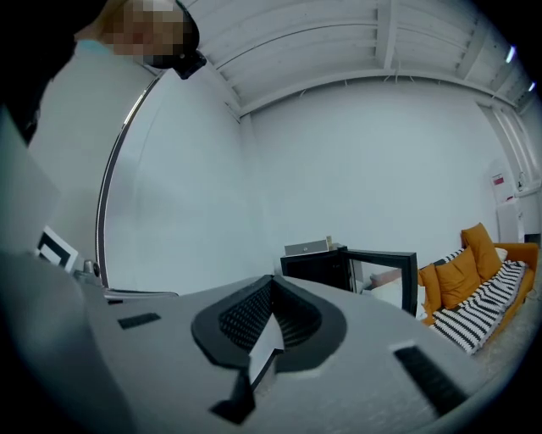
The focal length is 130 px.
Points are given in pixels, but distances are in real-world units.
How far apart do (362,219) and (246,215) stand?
0.950m

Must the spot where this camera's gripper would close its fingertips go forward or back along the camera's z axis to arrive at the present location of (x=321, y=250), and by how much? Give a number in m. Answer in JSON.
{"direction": "forward", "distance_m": 0.535}

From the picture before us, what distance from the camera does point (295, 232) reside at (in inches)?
40.64

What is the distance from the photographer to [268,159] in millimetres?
1204

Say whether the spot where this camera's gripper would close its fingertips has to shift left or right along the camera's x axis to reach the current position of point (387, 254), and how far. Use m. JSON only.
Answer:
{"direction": "right", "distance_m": 0.361}

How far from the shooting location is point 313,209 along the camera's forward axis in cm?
100.5

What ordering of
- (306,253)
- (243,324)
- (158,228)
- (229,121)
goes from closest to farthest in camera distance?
(243,324), (158,228), (306,253), (229,121)

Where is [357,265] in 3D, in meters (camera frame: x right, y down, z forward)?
(0.391, 0.233, 0.498)

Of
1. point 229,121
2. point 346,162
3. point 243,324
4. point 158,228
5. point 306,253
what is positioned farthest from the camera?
point 229,121

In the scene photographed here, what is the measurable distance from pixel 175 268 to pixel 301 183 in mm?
1041

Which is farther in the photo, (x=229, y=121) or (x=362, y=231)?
(x=229, y=121)

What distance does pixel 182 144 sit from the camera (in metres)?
0.628

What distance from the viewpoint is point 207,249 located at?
66.1cm

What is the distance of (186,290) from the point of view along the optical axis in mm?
483

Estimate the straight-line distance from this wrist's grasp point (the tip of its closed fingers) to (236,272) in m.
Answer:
0.822

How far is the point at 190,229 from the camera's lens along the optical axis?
0.596 metres

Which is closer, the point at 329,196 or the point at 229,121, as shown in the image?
the point at 329,196

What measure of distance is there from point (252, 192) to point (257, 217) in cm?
23.9

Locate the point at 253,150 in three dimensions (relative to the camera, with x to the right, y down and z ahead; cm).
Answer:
(-19.4, -67.1, 124.5)

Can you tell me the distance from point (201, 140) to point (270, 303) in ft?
3.425

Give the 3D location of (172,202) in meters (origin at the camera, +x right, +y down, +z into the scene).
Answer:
(-0.491, -0.062, 0.534)

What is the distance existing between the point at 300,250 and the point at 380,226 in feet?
2.266

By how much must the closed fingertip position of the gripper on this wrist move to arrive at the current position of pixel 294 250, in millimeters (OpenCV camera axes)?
(132, 150, 597)

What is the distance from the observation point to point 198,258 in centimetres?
59.8

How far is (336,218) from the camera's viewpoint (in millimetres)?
936

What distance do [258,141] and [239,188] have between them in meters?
0.619
